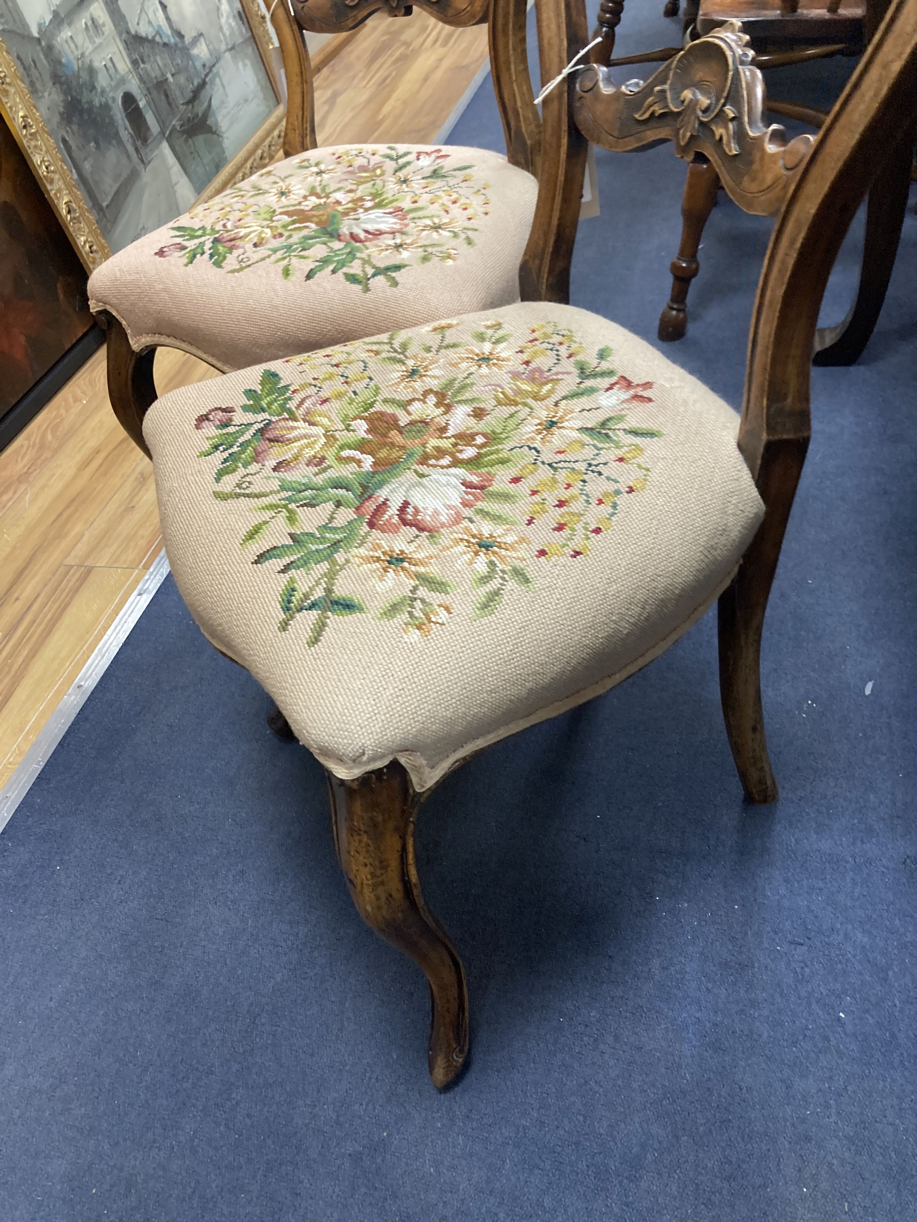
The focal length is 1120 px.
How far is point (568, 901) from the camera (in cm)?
111.3
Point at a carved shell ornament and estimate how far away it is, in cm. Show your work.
Position in the image: (700, 116)
Endpoints: (582, 75), (807, 155)
Apparent span = sqrt((807 - 582)**2 + (155 - 75)**2) = 239 px
Physical span ~ 18.4 cm
Depth = focal length * physical span / apparent span = 1120 * 18.4 / 239 = 86.2 cm
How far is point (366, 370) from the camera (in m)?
0.984
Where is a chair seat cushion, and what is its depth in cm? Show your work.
Position in the image: (448, 527)
Endpoints: (174, 566), (751, 483)
Apparent span = sqrt((751 - 174)**2 + (566 - 483)**2) = 583 px
Physical span ~ 44.1 cm
Depth = focal length * physical span / apparent span = 1120 * 44.1 / 583 = 84.7 cm
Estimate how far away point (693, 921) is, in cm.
108.1
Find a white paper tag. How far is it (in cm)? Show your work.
Position in the image: (590, 188)
Endpoints: (583, 220), (592, 146)
Apparent span = sqrt((592 - 583)**2 + (220 - 146)**2) = 75 px
Physical span ~ 7.2 cm
Depth = focal length * physical span / apparent span = 1120 * 7.2 / 75 = 107.5 cm
